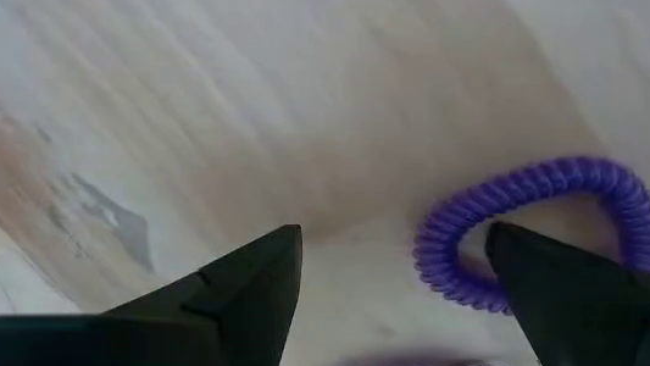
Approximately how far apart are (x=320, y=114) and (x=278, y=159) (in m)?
0.01

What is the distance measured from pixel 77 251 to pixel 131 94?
0.124ft

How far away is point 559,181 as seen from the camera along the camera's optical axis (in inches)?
3.17

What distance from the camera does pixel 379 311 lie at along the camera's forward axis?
3.80 inches

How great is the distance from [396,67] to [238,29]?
33mm

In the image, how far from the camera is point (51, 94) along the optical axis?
8.9 centimetres

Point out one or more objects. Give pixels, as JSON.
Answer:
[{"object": "purple ring", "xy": [546, 231]}]

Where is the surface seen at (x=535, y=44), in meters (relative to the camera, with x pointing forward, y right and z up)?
(0.075, 0.042, 0.027)

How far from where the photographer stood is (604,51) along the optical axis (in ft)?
0.24

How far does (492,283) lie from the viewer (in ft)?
0.31

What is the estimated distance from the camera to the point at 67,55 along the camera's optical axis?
8.7cm

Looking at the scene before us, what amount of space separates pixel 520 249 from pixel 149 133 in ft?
0.28

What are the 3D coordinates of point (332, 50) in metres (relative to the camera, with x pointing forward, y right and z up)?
(0.080, 0.002, 0.027)

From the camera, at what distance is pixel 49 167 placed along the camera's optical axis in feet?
0.31

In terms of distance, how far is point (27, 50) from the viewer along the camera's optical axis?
0.09m
